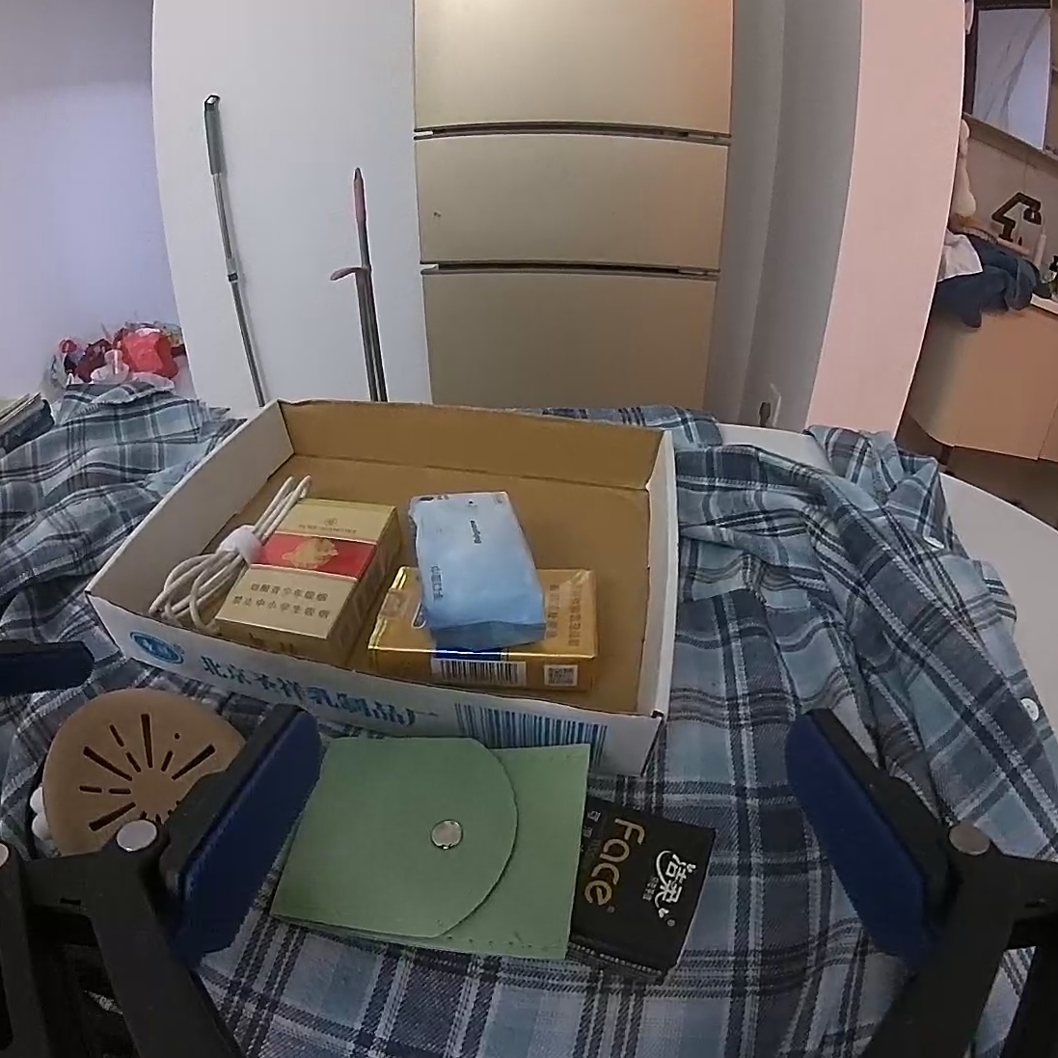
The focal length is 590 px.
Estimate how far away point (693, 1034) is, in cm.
12.2
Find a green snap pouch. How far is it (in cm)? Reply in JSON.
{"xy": [403, 827], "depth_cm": 15.9}
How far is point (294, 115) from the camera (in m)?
1.128
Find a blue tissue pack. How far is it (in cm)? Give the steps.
Position in the image: (477, 571)
Opposite edges: (418, 577), (535, 568)
Span in pixels = sqrt((535 - 418)**2 + (577 - 568)**2) = 117 px
Physical span ~ 4.1 cm
Distance = focal length * physical span / span in pixels = 590 * 4.1 / 117 = 20.7 cm
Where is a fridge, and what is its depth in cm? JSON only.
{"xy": [570, 190], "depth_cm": 84.6}
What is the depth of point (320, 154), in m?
1.205
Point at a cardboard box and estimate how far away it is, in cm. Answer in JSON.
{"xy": [393, 705], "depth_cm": 18.8}
